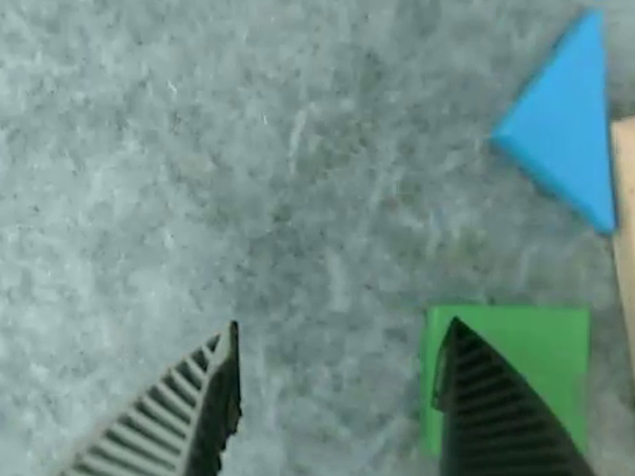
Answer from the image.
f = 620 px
The distance between the lens and the surface at (72, 29) is 13.4cm.
The picture puts the green square at (549, 345) at a depth of 13.5cm.
The surface at (350, 100) appears at a camera distance of 13.7cm.
The picture puts the surface at (506, 32) at a depth of 14.0cm.
